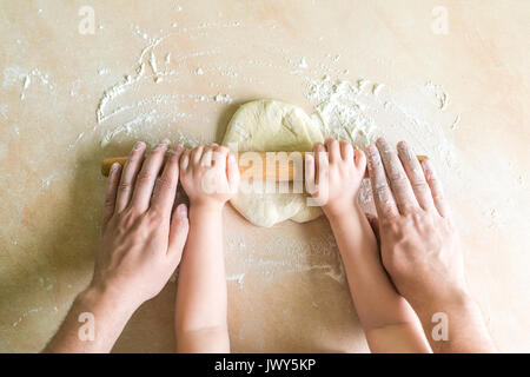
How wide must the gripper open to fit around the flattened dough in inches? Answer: About 4.8 inches
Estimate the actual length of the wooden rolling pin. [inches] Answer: About 14.7 inches
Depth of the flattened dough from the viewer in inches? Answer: About 24.0 inches
